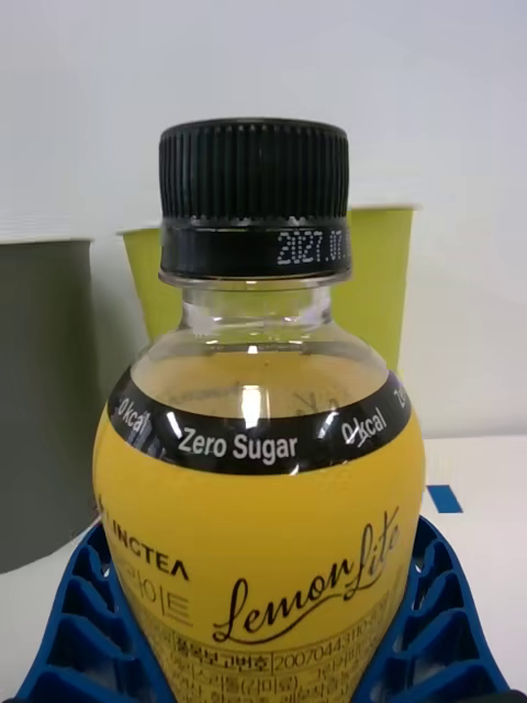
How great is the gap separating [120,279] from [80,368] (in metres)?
0.122

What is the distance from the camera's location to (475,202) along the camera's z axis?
38.3 cm

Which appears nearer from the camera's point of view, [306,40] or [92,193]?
[306,40]

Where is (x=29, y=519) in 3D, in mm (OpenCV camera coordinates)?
(-169, 121, 310)

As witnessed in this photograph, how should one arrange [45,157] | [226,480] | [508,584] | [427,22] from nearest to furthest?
1. [226,480]
2. [508,584]
3. [427,22]
4. [45,157]

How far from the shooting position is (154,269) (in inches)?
9.66

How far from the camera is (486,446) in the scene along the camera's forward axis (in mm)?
426

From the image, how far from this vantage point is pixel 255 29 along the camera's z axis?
0.346m

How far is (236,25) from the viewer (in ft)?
1.133

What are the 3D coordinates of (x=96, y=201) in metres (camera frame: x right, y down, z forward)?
(-0.153, -0.139, 0.395)

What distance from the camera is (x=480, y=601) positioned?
25.4cm

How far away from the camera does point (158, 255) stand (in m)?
0.238

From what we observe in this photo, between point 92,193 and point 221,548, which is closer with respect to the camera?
point 221,548

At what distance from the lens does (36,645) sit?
0.822 feet

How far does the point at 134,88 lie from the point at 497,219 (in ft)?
1.114

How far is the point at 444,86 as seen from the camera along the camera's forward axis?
13.95 inches

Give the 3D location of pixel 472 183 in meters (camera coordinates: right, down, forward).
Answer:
(0.187, -0.150, 0.378)

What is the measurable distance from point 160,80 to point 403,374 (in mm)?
350

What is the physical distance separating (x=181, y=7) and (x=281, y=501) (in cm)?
40.0

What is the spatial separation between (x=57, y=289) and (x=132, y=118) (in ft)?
0.593

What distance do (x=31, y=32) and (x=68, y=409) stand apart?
1.017 ft

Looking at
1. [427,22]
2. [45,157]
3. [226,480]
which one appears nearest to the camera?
[226,480]

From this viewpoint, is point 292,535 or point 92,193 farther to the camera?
point 92,193
